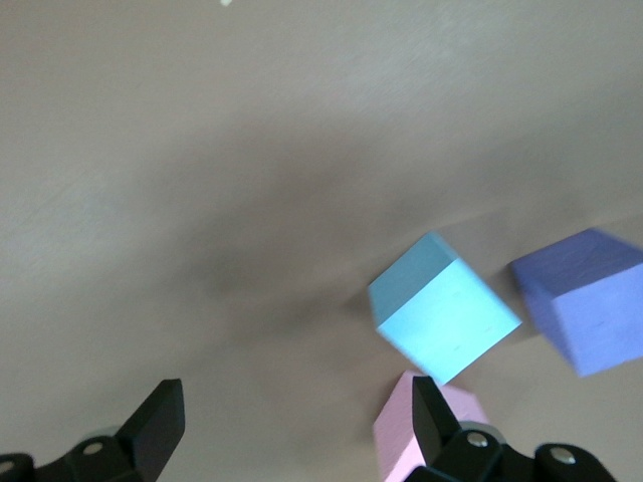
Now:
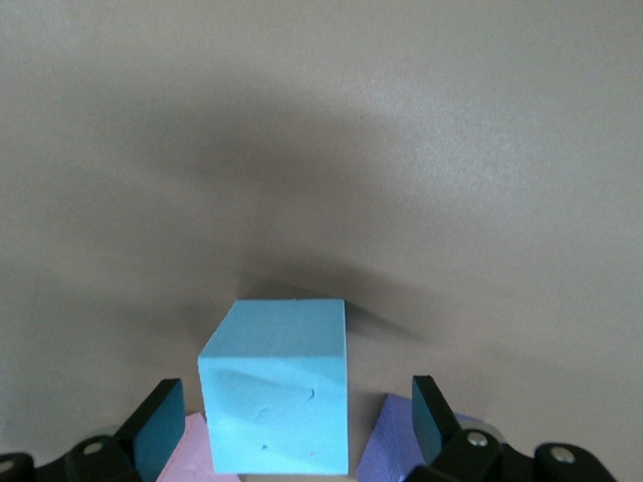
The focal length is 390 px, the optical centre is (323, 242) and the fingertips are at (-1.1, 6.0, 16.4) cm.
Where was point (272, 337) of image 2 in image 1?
[407, 284]
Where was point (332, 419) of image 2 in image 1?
[482, 300]
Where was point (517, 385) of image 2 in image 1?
[592, 185]
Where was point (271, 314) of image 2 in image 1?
[396, 274]
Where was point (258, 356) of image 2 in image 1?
[408, 300]
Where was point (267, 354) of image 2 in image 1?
[412, 295]
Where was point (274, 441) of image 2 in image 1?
[460, 339]
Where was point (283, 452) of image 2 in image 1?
[470, 341]
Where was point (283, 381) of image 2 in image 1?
[433, 300]
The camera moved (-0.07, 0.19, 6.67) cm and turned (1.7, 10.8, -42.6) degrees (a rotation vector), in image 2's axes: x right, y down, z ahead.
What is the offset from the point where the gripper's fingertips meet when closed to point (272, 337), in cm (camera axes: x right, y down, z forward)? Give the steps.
In image 1: (407, 284)
Lens distortion: small
With the camera's turn undone = (407, 284) rotated by (-1.7, -10.8, 42.6) degrees = (285, 314)
Shift in y = 314 - 337 = -23 px
Pixels from centre = 314 - 242 = 72 px
Depth = (focal length * move down - pixels from centre * move ahead) / shift = (390 * 0.19 - 72 * 6.67) / (-23) = (74.1 - 480.24) / (-23) = -406.14 / (-23) = 17.7 cm
Right of the camera = (x - centre x) * depth / focal length = (272 - 323) * 17.7 / 390 = -2.3 cm
Down from the camera = (y - centre y) * depth / focal length = (337 - 242) * 17.7 / 390 = 4.3 cm
Offset = (right, down, depth) - fingertips = (-2.3, 4.3, 17.7) - (-1.1, 6.0, 16.4) = (-1.2, -1.7, 1.3) cm
If I closed now, would that point be between the fingertips? no
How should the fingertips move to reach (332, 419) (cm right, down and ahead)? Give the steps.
In image 1: (482, 300)
Lens distortion: small
With the camera's turn undone = (482, 300) rotated by (-1.7, -10.8, 42.6) degrees = (328, 372)
Shift in y = 372 - 419 = -47 px
Pixels from centre = 372 - 242 = 130 px
Depth = (focal length * move down - pixels from centre * move ahead) / shift = (390 * 0.19 - 130 * 6.67) / (-47) = (74.1 - 867.1) / (-47) = -793 / (-47) = 16.9 cm
Right of the camera = (x - centre x) * depth / focal length = (332 - 323) * 16.9 / 390 = 0.4 cm
Down from the camera = (y - centre y) * depth / focal length = (419 - 242) * 16.9 / 390 = 7.7 cm
Offset = (right, down, depth) - fingertips = (0.4, 7.7, 16.9) - (-1.1, 6.0, 16.4) = (1.5, 1.7, 0.5) cm
If I closed now, would that point be between the fingertips? no
